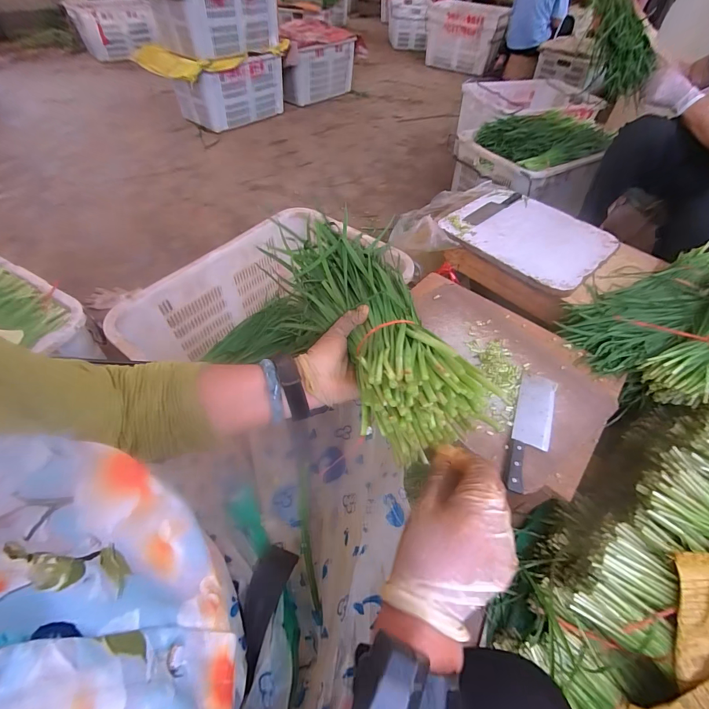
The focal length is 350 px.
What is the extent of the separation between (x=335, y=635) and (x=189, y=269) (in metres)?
0.854

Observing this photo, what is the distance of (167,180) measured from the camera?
1761 millimetres

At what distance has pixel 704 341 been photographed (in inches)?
28.76

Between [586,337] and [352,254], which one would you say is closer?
[352,254]

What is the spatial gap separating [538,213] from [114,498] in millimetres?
1361

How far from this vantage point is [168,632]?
0.193 meters

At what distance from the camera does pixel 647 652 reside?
2.007ft

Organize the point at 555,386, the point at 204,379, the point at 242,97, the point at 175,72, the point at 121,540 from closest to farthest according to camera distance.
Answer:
the point at 121,540
the point at 204,379
the point at 555,386
the point at 175,72
the point at 242,97

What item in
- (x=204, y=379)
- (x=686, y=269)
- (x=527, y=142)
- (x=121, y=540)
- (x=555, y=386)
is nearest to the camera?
(x=121, y=540)

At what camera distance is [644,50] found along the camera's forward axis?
45.45 inches

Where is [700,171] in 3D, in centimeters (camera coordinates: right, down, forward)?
(117.3, -62.2, 117.9)

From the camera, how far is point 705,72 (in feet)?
4.188

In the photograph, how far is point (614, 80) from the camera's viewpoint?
3.937 ft

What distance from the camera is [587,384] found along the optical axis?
2.453 ft

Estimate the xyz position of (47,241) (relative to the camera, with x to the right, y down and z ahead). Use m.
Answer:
(-1.297, -0.475, 1.466)

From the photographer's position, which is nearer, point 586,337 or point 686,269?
point 586,337

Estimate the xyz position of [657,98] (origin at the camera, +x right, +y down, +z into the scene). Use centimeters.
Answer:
(98.1, -82.8, 112.4)

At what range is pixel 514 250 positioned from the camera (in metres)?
1.024

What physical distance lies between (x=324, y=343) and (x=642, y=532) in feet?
2.328

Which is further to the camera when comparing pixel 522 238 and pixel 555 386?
pixel 522 238

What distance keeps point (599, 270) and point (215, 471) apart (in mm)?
1124

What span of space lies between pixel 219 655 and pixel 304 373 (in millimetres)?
236

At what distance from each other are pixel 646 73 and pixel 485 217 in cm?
77.4
